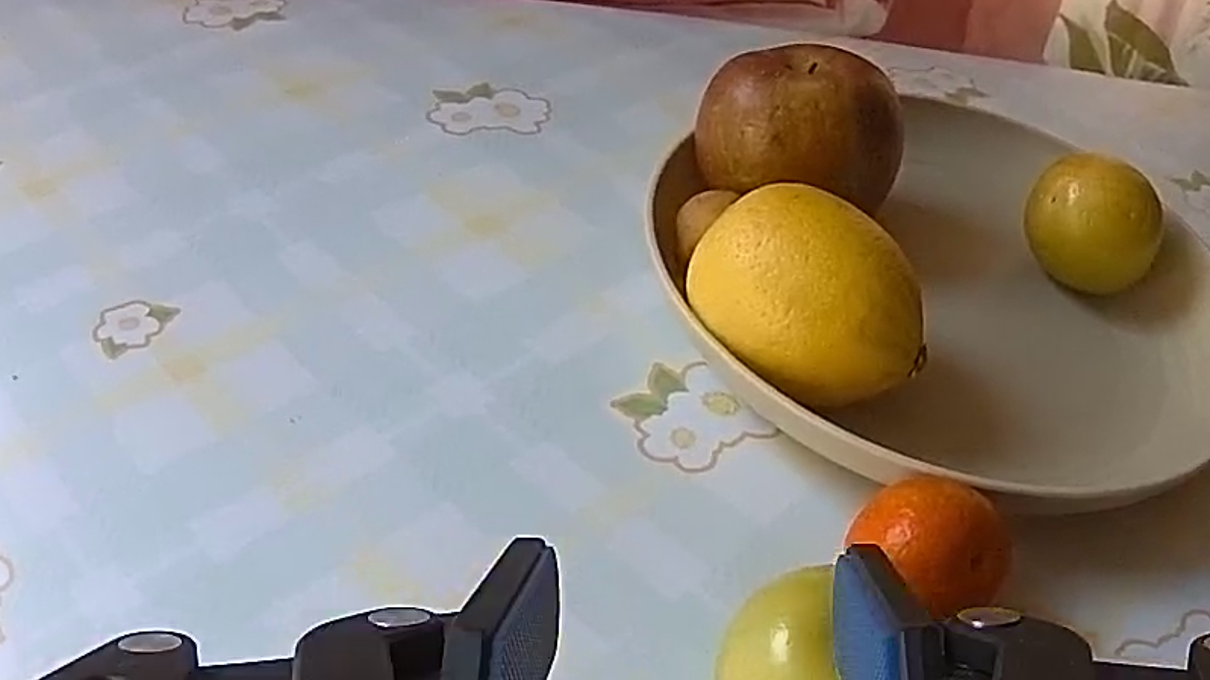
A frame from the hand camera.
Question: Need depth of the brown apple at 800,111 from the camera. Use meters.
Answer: about 0.329 meters

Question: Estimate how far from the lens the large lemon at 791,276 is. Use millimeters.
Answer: about 277 millimeters

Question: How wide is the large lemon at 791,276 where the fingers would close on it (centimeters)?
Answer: about 6.3 centimeters

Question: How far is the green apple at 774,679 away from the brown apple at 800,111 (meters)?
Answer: about 0.178 meters

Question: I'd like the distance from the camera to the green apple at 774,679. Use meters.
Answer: about 0.203 meters

